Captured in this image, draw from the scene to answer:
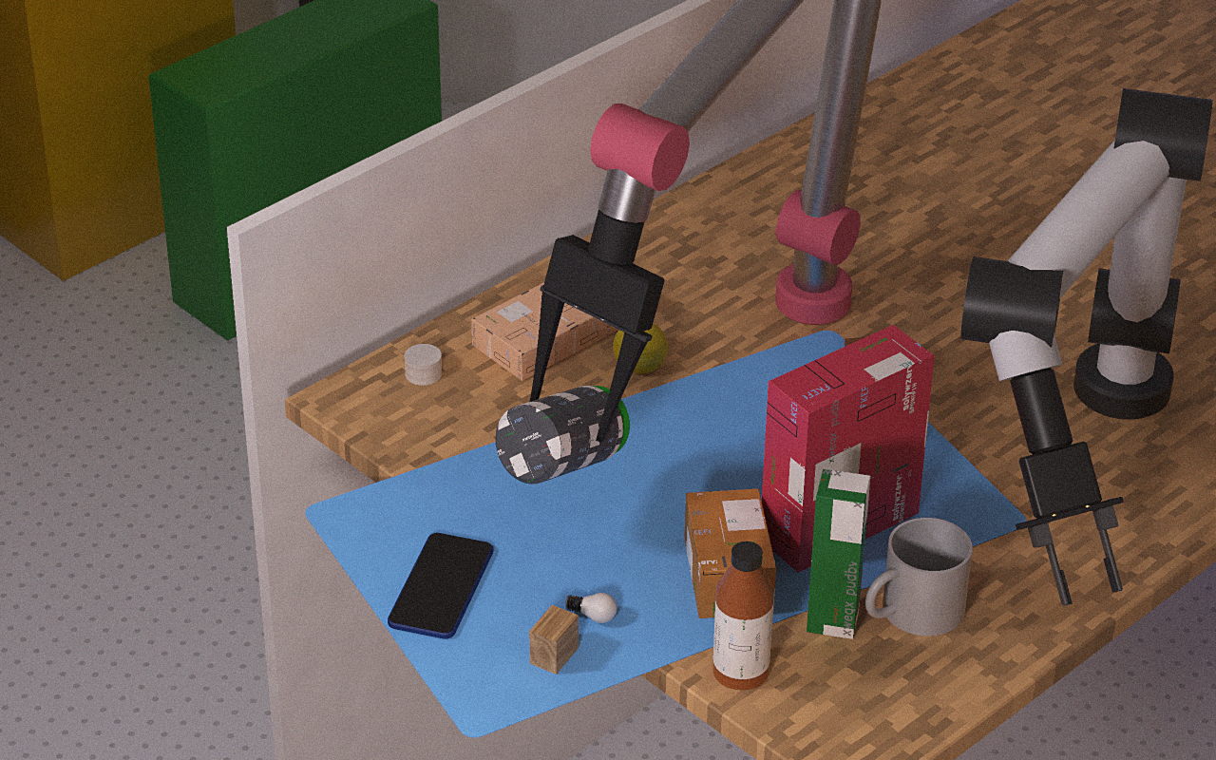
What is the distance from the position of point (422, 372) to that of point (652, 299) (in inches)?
17.70

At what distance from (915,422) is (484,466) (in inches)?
18.83

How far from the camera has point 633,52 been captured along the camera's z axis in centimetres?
339.2

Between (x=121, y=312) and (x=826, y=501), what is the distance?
2.369 metres

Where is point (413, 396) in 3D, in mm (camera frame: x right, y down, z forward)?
(-218, 19, 3162)

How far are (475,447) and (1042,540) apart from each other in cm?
66.7

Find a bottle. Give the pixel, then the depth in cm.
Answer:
(743, 620), 274.0 cm

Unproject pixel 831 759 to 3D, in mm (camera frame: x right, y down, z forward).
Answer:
(216, 366, 2724)

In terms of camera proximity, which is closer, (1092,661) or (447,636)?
(447,636)

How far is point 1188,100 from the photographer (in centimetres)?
281.3

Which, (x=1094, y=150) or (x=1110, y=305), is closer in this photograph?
(x=1110, y=305)

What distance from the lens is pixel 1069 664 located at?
2.851 m

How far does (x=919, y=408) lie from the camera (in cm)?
291.0

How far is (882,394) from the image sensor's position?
2.859 meters

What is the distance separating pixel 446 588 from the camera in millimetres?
2898

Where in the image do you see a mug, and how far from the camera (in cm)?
[924,578], 281.4 cm

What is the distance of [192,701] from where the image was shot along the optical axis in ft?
13.503

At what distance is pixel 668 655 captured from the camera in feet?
9.298
